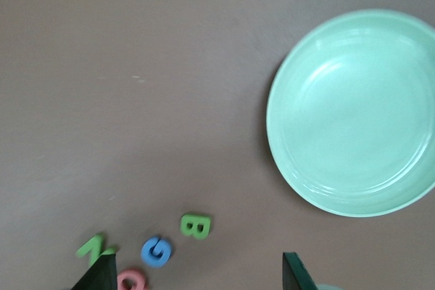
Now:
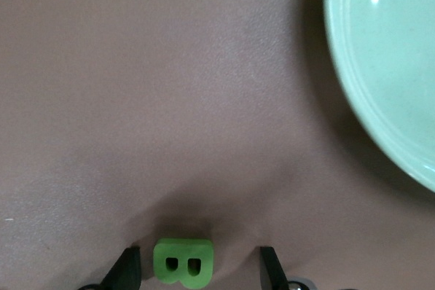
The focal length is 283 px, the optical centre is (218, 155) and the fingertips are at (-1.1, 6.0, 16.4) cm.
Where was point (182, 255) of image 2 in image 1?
[195, 222]
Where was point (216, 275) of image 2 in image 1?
[210, 233]
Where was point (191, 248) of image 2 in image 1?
[199, 219]
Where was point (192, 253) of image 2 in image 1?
[200, 221]
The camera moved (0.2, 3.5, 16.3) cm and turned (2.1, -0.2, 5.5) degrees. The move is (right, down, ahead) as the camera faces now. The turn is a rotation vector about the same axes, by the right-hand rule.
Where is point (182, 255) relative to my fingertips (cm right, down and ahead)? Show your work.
Same point in image 1: (195, 222)
Lens distortion: small
Without the rotation = (195, 222) rotated by (-2.1, 0.2, -5.5) degrees = (203, 235)
Parallax in x = 203 - 182 = 21 px
Pixels from centre = 203 - 218 = -15 px
Depth = (focal length * move right - pixels from centre * move ahead) / parallax = (283 * 0.2 - (-15) * 16.3) / 21 = (56.6 - (-244.5)) / 21 = 301.1 / 21 = 14.3 cm
Right of the camera = (x - centre x) * depth / focal length = (182 - 218) * 14.3 / 283 = -1.8 cm
Down from the camera = (y - centre y) * depth / focal length = (255 - 155) * 14.3 / 283 = 5.1 cm
Offset = (right, down, depth) - fingertips = (-1.8, 5.1, 14.3) - (-1.1, 6.0, 16.4) = (-0.7, -0.9, -2.1) cm
Would closing now pinch that exact spot? maybe
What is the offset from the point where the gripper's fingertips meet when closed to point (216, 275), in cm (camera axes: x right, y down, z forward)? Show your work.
Same point in image 1: (210, 233)
Lens distortion: small, but the shift is too small to rely on once the turn is undone
Estimated depth: about 15.6 cm
Right of the camera = (x - centre x) * depth / focal length = (216 - 218) * 15.6 / 283 = -0.1 cm
Down from the camera = (y - centre y) * depth / focal length = (275 - 155) * 15.6 / 283 = 6.6 cm
Offset = (right, down, depth) - fingertips = (-0.1, 6.6, 15.6) - (-1.1, 6.0, 16.4) = (1.0, 0.6, -0.8) cm
Would closing now pinch that exact spot? yes
